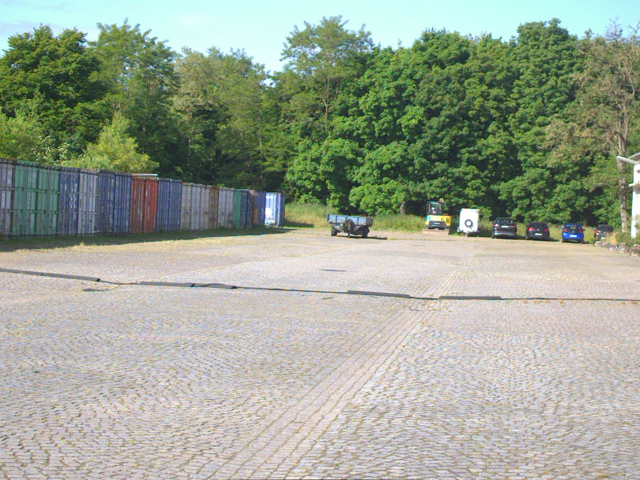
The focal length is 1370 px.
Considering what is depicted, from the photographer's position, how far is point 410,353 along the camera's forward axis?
51.2ft

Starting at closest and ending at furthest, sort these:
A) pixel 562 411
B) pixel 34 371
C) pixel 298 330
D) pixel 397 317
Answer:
pixel 562 411 → pixel 34 371 → pixel 298 330 → pixel 397 317

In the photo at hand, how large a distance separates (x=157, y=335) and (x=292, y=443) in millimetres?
6583

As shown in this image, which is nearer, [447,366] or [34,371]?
[34,371]

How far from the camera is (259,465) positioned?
8.38m

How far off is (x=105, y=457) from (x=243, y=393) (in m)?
3.17

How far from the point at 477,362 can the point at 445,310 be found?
9240 mm

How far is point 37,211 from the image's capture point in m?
44.8

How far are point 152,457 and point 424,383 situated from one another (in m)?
4.88

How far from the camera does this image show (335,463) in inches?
334

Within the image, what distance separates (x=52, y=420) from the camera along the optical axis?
30.3 feet

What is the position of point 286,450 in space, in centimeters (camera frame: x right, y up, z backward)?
(-22, -136, -891)

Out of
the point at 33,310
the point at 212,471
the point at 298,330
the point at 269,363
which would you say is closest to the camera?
the point at 212,471

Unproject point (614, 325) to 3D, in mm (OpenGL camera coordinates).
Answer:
(4403, -1274, -20497)

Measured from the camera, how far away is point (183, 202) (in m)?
66.1

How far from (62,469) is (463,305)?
17793mm

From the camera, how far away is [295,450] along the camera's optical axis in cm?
901

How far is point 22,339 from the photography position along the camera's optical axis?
14440 millimetres

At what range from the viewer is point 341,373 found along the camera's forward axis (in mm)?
13209

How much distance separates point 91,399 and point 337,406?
6.61 ft

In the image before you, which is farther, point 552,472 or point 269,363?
point 269,363

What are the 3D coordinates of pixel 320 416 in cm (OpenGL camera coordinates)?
(0, -133, -1045)

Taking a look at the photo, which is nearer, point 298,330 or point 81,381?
point 81,381
